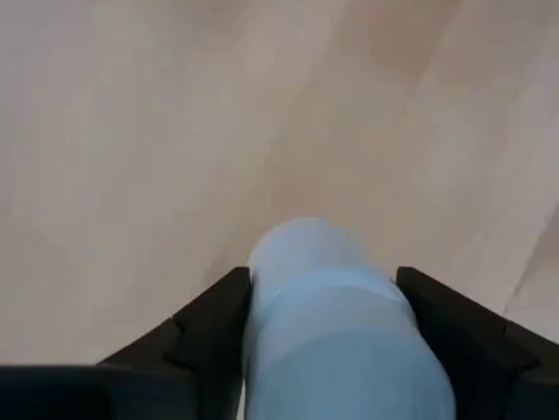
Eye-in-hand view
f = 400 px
Question: Give the depth of the pill bottle at (335,335) relative to the camera. Roughly is fine.
Answer: about 7 cm

Question: Give the depth of point (548,170) relative to the camera. Roughly is fine.
Answer: about 21 cm

Question: Give the depth of point (482,227) relative to the camera. Roughly is fine.
Answer: about 20 cm

Question: Give the depth of point (125,6) relative to the camera. Roughly is fine.
Answer: about 18 cm

Question: Give the depth of point (290,340) relative to the camera. Roughly is fine.
Answer: about 7 cm

